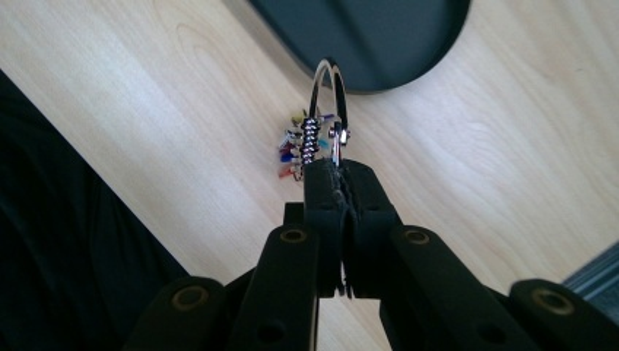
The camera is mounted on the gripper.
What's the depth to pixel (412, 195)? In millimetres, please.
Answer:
289
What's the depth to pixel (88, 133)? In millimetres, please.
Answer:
275
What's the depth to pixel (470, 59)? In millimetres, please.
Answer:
273
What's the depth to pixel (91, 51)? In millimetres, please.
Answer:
266
